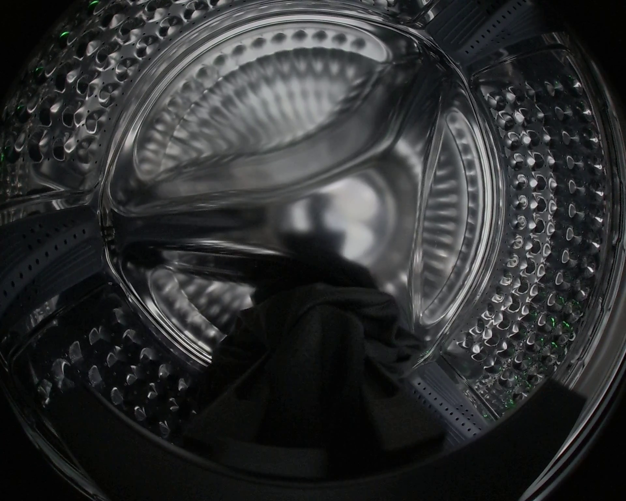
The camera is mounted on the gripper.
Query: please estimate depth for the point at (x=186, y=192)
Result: roughly 0.116 meters
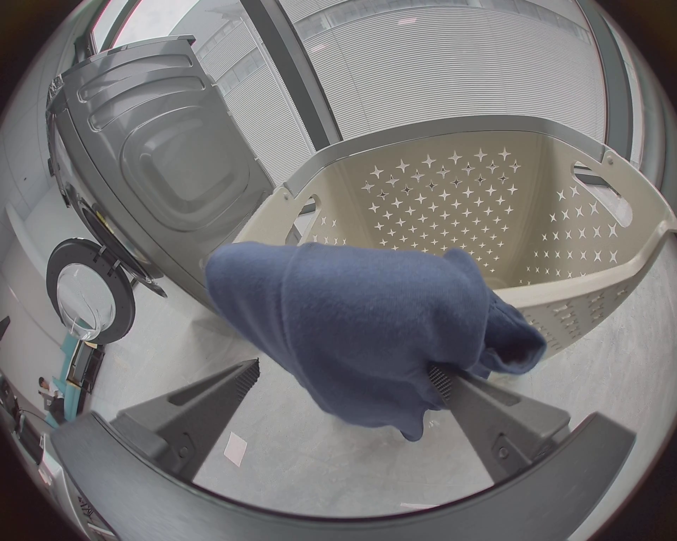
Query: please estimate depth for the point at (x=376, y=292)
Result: roughly 0.057 meters
